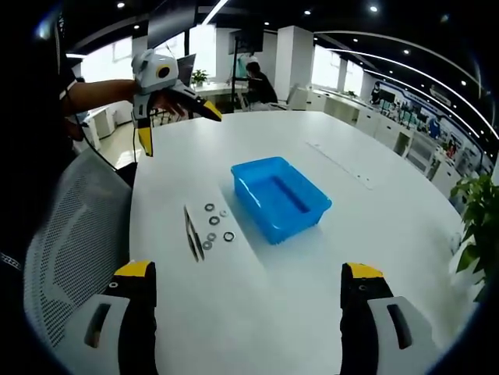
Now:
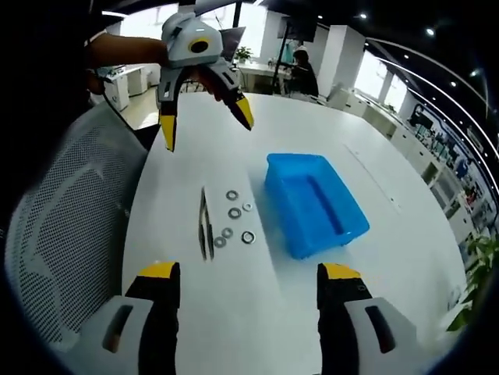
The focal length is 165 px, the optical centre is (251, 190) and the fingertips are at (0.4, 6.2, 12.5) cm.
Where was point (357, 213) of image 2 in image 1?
[318, 195]
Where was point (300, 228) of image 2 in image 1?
[267, 217]
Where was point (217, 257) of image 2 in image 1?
[207, 257]
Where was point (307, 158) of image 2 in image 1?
[267, 161]
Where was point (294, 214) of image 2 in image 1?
[260, 208]
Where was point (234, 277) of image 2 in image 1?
[224, 270]
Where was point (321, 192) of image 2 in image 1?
[286, 187]
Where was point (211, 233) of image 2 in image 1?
[198, 240]
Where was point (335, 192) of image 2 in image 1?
[296, 183]
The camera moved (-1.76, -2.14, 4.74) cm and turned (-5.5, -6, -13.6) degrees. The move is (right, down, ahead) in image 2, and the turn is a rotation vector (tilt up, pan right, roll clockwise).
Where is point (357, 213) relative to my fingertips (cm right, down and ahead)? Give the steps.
In image 1: (318, 195)
Lens distortion: too large to triangulate
Depth ≈ 21.1 cm
Right of the camera ≈ 16.0 cm
Down from the camera ≈ 3.4 cm
Offset = (right, down, depth) − fingertips = (16.0, 3.4, 21.1) − (0.4, 6.2, 12.5) = (15.6, -2.8, 8.6) cm
Between the fingers? no
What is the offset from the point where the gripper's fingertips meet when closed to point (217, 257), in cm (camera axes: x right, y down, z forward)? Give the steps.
In image 1: (207, 257)
Lens distortion: small
Without the rotation = (207, 257) rotated by (5.5, 6, 13.6) degrees = (214, 228)
Parallax in y = 228 − 257 = -29 px
Pixels from centre = 228 − 190 = 38 px
Depth = (focal length × move down − pixels from centre × move ahead) / parallax = (165 × (-2.14) − 38 × 4.74) / (-29) = (-353.1 − 180.12) / (-29) = -533.22 / (-29) = 18.4 cm
Right of the camera ≈ -4.0 cm
Down from the camera ≈ 8.0 cm
Offset = (right, down, depth) − fingertips = (-4.0, 8.0, 18.4) − (0.4, 6.2, 12.5) = (-4.4, 1.8, 5.9) cm
Between the fingers? no
